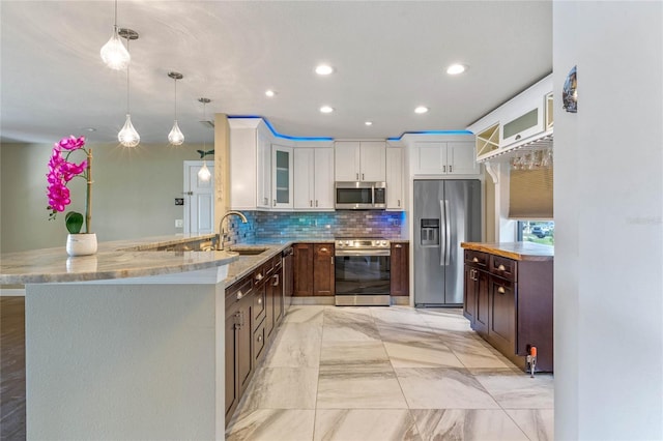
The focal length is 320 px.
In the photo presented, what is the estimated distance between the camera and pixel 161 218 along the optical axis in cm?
522

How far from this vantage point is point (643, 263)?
0.41 meters

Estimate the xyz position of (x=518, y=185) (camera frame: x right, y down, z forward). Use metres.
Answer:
(2.12, -0.39, 3.66)

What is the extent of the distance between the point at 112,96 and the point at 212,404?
3.08 meters

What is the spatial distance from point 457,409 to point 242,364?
4.49ft

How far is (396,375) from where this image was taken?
8.01 ft

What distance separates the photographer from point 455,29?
2010mm

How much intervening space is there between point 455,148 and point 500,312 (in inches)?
94.9

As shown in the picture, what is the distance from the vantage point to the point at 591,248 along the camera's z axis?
0.50 meters

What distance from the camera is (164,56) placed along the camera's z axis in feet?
7.59

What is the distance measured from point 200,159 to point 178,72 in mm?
2777

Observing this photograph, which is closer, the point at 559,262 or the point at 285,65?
the point at 559,262

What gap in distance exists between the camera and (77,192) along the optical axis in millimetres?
5152

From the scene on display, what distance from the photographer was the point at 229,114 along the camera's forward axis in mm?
3666

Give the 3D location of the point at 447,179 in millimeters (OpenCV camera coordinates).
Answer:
(1568, -555, 4387)

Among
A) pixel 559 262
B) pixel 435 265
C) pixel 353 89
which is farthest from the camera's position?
pixel 435 265

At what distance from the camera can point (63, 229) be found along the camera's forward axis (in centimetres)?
513

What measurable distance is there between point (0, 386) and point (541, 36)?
431cm

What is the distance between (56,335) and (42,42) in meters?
2.00

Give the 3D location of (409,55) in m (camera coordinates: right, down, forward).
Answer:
(0.56, -1.19, 2.32)

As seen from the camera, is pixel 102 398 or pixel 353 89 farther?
pixel 353 89

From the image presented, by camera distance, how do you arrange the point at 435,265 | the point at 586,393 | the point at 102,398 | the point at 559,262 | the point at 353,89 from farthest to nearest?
1. the point at 435,265
2. the point at 353,89
3. the point at 102,398
4. the point at 559,262
5. the point at 586,393

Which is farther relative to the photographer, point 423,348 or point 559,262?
point 423,348
